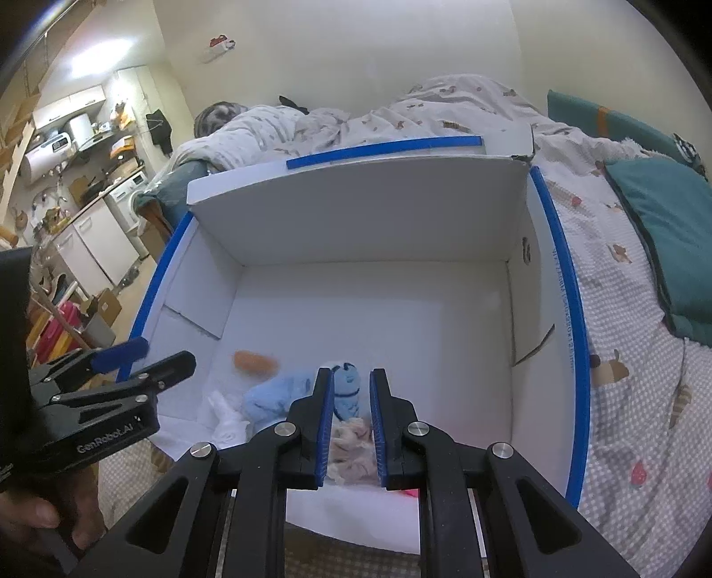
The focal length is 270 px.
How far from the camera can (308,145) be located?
0.88 meters

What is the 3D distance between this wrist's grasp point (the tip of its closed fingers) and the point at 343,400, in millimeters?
79

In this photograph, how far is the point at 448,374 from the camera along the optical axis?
219 mm

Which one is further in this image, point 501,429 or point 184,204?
point 184,204

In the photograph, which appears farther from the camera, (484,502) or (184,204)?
(184,204)

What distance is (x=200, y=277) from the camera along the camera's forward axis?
0.918 feet

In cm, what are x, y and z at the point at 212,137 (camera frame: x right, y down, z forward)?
(-42.0, -50.9, 61.8)

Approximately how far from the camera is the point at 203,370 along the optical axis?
284 millimetres

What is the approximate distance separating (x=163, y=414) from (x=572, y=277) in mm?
359

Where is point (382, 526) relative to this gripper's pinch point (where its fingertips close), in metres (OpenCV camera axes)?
(0.013, 0.072, -0.026)

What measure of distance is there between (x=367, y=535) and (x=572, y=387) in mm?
116

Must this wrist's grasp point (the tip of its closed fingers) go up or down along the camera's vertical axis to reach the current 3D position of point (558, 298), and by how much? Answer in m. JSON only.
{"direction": "up", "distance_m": 0.042}

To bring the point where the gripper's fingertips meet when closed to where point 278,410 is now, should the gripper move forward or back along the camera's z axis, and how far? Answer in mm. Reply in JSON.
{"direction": "forward", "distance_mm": 85}

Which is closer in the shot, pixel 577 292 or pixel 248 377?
pixel 577 292

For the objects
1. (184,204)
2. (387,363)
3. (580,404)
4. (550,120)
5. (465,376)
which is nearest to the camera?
(580,404)

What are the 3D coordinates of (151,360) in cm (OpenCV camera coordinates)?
(-20.0, 5.2, 21.4)

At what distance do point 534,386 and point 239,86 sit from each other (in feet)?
6.13

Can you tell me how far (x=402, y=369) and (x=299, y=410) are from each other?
15.9 cm

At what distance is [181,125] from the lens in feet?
7.72

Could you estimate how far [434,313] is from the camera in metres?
0.25

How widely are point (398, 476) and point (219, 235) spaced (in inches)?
12.49

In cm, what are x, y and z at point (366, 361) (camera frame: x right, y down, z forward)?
(1.2, 4.8, 24.5)

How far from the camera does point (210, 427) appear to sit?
25.5 centimetres

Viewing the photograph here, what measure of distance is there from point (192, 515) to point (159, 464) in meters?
0.28

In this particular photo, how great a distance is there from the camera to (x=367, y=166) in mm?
189

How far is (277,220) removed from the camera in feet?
0.85

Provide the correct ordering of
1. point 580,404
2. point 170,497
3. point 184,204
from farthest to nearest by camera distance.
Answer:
point 184,204
point 580,404
point 170,497
